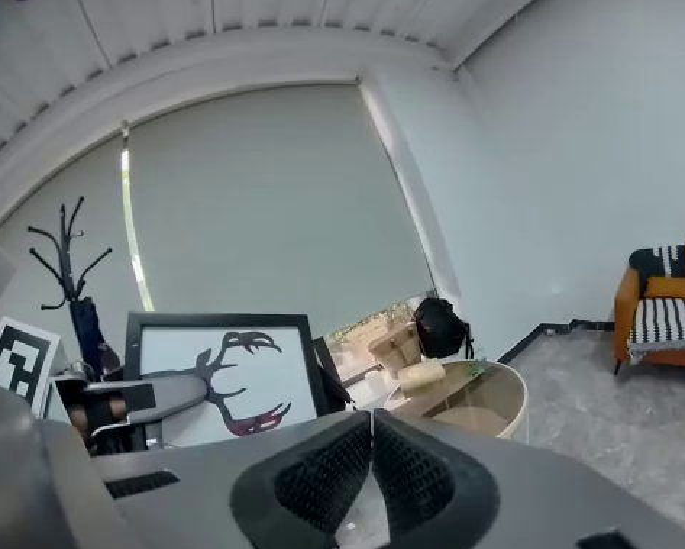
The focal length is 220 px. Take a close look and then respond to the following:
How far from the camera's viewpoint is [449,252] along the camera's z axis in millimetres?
1377

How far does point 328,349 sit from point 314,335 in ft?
0.439

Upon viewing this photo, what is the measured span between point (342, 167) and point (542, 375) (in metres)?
2.075

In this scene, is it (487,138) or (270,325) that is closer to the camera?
(270,325)

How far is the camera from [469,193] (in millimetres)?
1517

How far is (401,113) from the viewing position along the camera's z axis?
145.6 cm

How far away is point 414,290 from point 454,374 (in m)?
0.689

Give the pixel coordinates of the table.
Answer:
(490,391)

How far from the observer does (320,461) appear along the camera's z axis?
0.063m

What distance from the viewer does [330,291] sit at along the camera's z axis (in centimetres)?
135.7

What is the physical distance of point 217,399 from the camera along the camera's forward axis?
0.628 feet

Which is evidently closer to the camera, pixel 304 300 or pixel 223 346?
pixel 223 346

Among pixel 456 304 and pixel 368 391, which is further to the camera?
pixel 456 304

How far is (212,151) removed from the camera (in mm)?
1275

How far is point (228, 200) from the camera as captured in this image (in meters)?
1.268

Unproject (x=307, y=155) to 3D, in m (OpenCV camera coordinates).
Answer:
(-0.246, -0.810, 1.439)

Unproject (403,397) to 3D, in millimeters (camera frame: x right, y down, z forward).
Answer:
(291, 603, 948)

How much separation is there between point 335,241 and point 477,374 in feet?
3.623
